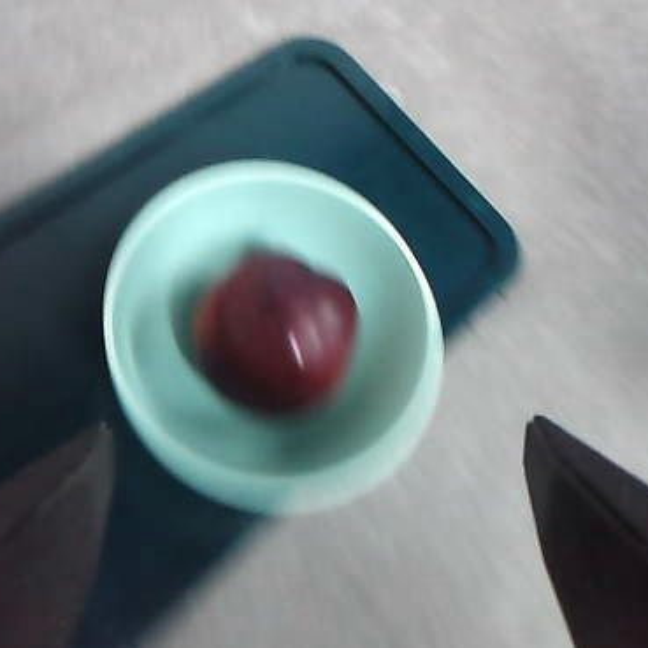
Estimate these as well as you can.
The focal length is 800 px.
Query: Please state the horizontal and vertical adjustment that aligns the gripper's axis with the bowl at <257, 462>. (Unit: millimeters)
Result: 25 to the left / 108 down
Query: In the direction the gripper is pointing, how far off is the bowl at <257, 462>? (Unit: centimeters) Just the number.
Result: 14.8
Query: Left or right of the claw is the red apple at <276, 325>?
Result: left
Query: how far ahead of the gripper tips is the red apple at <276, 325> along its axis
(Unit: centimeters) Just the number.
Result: 15.0
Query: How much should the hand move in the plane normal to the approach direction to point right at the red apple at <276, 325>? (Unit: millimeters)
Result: 17 to the left / 52 down
